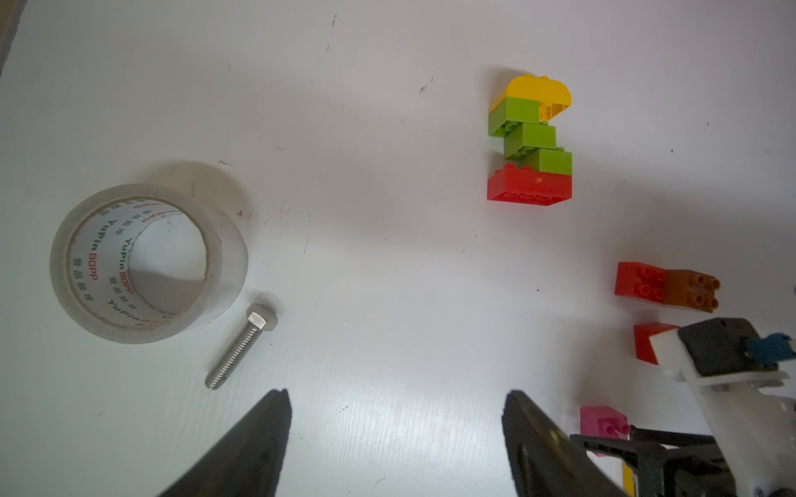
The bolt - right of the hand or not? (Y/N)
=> N.
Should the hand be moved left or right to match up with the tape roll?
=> Left.
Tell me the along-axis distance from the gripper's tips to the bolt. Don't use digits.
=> Nine centimetres.
